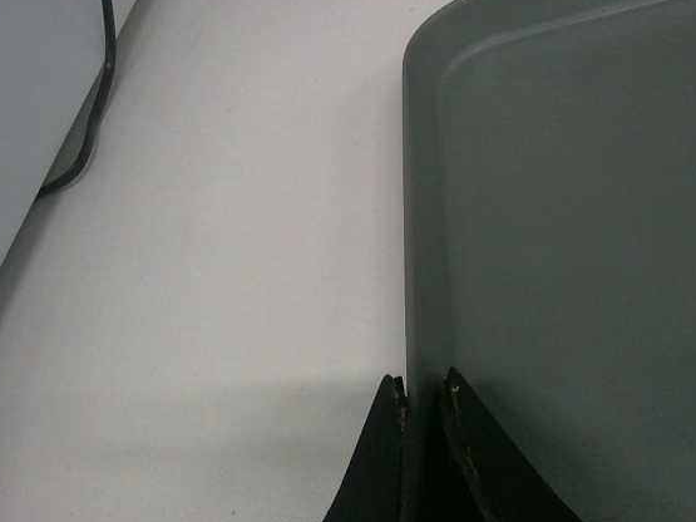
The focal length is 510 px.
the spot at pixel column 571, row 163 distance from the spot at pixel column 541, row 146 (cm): 1.1
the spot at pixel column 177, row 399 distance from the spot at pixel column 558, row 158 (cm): 12.3
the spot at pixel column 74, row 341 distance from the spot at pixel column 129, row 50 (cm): 18.7
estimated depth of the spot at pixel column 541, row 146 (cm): 13.6
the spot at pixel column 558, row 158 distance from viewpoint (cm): 13.1
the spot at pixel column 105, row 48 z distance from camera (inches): 9.9
